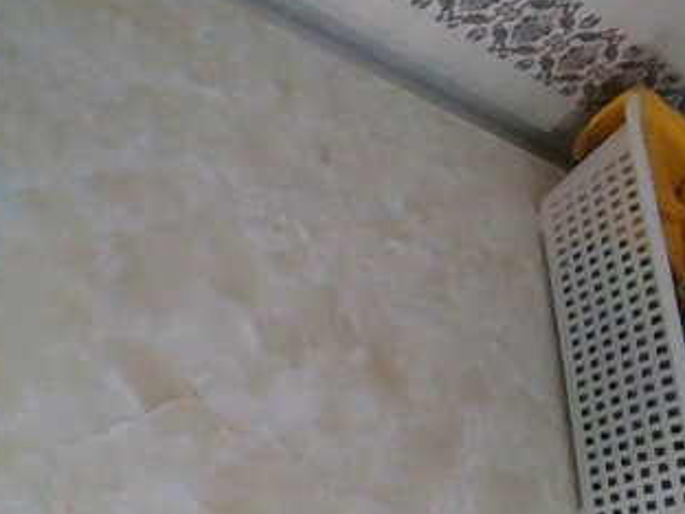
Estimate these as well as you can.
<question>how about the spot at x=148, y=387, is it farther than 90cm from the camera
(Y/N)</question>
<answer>N.</answer>
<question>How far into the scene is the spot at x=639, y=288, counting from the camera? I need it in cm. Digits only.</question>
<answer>57.7</answer>
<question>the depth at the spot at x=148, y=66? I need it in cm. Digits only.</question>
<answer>46.5</answer>
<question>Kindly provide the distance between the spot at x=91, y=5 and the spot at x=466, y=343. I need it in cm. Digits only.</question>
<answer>30.8</answer>
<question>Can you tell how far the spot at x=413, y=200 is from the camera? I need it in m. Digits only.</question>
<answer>0.593</answer>
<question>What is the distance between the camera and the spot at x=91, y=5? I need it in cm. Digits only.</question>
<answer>45.3</answer>
